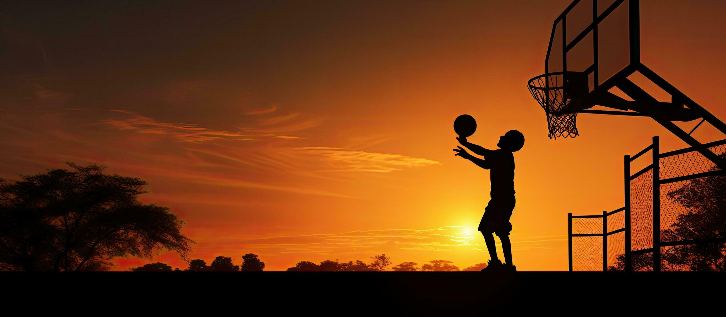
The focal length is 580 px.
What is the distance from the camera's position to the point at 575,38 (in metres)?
13.9

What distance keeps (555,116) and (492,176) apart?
7799mm

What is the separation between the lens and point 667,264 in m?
24.7

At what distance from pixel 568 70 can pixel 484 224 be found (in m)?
8.72

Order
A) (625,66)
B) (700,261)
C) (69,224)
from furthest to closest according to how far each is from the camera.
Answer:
(69,224) → (700,261) → (625,66)

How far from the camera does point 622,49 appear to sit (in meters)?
11.3

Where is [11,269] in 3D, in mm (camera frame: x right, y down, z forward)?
(-20937, 6648, 34625)

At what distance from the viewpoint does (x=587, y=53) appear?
13117 mm

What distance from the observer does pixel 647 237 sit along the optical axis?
39.8 feet

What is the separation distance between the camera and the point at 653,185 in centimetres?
1085

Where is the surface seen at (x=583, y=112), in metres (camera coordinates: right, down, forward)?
(5.05, -1.05, 13.30)

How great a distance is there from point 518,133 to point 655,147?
5.65 meters

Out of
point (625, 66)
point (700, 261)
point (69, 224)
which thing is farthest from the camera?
point (69, 224)

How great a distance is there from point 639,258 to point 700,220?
317 inches

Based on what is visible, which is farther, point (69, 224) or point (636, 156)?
point (69, 224)

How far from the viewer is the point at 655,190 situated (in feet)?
35.3

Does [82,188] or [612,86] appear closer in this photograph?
[612,86]

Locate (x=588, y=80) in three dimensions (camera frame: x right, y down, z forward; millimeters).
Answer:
(5051, -1740, 12984)

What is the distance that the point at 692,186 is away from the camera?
93.4ft

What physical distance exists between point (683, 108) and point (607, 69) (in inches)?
72.5

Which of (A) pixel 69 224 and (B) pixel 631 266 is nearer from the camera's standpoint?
(B) pixel 631 266

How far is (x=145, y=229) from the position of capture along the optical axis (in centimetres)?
3769

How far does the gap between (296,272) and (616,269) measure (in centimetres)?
1782
